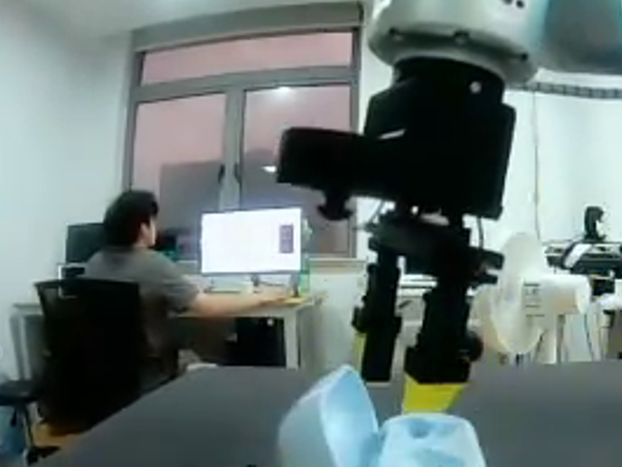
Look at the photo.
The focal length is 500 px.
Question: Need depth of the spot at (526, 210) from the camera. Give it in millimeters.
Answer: 2624

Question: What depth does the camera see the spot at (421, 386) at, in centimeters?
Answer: 22

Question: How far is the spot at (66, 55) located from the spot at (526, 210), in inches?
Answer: 119

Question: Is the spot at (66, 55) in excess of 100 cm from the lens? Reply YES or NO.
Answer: YES

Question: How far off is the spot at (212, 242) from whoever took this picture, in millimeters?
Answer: 2630

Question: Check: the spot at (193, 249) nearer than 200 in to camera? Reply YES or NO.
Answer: YES

